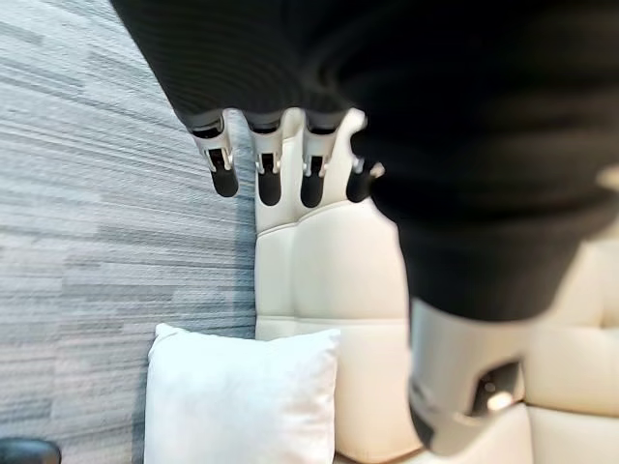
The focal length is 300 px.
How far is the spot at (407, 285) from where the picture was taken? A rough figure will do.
approx. 7 centimeters
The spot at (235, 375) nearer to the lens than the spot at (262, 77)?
no
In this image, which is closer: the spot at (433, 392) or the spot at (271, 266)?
the spot at (433, 392)
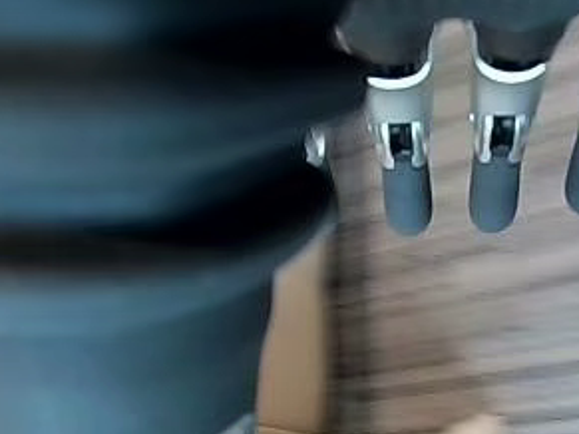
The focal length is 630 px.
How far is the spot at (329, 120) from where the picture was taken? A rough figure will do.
approx. 7 centimeters
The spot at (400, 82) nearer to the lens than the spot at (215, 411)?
no
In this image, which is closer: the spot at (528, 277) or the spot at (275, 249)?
the spot at (275, 249)
